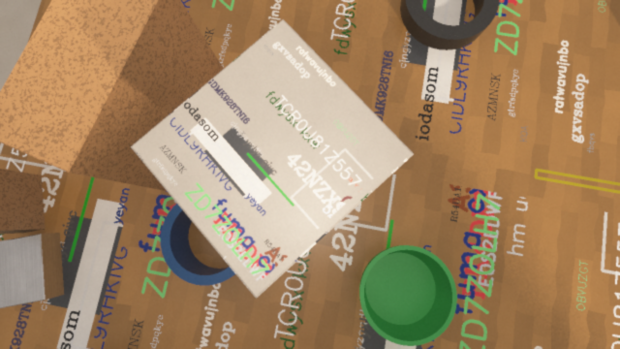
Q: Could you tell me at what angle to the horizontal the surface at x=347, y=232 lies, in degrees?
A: 0
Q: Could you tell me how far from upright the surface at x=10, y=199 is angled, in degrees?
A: 0
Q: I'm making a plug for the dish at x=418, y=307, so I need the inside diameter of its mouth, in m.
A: 0.090
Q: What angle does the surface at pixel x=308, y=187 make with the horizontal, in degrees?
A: 0
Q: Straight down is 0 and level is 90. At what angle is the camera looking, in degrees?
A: 8
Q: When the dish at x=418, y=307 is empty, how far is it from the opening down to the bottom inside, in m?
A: 0.031
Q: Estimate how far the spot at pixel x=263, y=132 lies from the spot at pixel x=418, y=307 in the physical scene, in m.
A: 0.312
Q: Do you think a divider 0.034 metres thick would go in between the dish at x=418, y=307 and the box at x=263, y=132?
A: Yes
